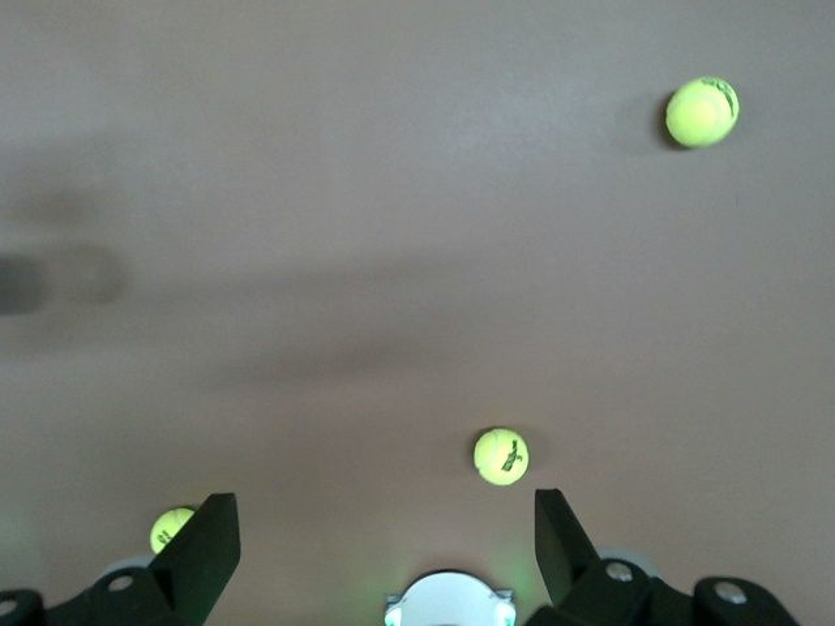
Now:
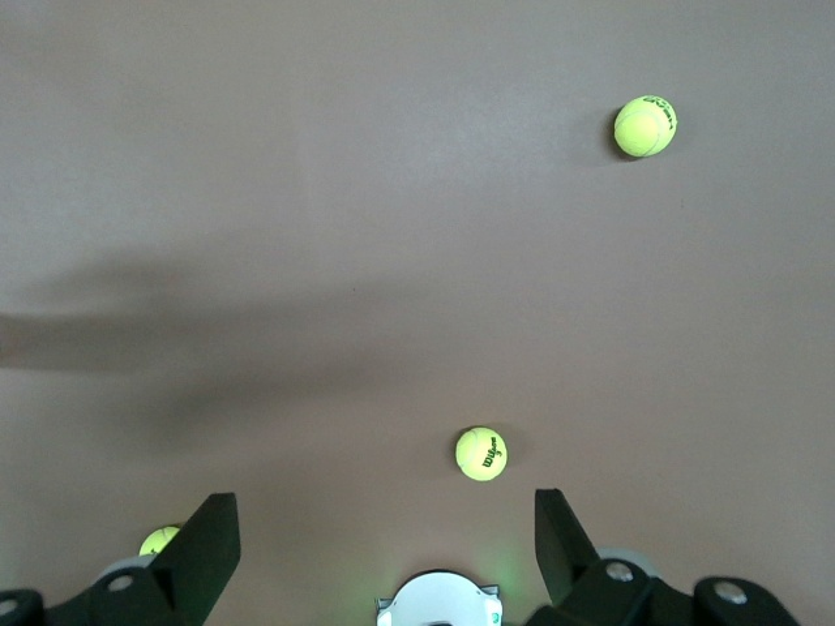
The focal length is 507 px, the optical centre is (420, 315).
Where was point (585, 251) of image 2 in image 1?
[625, 247]
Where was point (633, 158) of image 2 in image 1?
[685, 148]
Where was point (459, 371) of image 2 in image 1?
[482, 368]
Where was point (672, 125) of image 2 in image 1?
[733, 112]
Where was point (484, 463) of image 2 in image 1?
[504, 467]
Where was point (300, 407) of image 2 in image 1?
[315, 397]
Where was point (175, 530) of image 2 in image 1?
[186, 515]
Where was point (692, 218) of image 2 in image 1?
[747, 216]
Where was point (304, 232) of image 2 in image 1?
[325, 216]
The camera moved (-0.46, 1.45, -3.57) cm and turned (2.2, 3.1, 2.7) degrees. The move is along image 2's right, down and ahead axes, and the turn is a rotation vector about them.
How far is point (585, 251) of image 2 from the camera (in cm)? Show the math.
In image 1: (625, 247)
Lens distortion: small
Without the rotation = (625, 247) rotated by (-2.2, -3.1, -2.7) degrees = (590, 259)
Shift in y = 259 - 251 = 8 px, too small to triangulate
Estimated depth ≈ 64.7 cm
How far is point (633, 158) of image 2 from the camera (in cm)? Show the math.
In image 1: (685, 148)
Lens distortion: small
Without the rotation = (685, 148) rotated by (-2.2, -3.1, -2.7) degrees = (641, 162)
Shift in x = 641 - 633 = 8 px, too small to triangulate
Estimated depth ≈ 62.1 cm
